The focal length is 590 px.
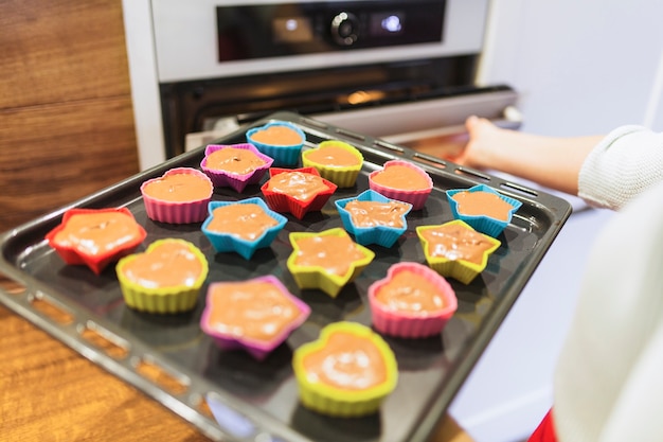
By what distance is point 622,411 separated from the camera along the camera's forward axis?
411mm

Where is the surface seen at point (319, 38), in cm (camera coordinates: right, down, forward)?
(-2, -30, 96)

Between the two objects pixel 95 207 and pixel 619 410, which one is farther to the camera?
pixel 95 207

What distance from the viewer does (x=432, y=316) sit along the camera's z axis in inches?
19.6

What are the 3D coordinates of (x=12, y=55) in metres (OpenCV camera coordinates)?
(-0.40, -0.21, 0.74)

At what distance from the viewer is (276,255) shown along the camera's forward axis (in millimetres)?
603

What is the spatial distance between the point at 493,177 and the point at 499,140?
207mm

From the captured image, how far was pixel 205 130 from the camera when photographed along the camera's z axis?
2.97ft

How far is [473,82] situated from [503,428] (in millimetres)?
791

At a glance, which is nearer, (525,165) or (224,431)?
(224,431)

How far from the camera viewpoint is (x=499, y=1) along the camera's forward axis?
1.08 m

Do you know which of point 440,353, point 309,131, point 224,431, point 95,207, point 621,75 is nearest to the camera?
point 224,431

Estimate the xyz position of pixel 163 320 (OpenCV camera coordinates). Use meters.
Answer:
(-0.14, 0.09, 0.51)

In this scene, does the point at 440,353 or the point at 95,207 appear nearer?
the point at 440,353

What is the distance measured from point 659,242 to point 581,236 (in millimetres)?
759

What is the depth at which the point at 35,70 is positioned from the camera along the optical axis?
77 centimetres

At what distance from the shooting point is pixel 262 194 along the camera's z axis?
2.29 ft

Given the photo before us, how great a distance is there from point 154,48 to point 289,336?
509 millimetres

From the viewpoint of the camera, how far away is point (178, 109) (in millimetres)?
893

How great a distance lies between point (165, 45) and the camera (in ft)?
2.72

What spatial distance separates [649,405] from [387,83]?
783 mm

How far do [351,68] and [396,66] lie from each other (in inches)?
3.7

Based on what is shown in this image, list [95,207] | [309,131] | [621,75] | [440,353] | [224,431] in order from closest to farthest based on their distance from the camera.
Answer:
[224,431], [440,353], [95,207], [309,131], [621,75]
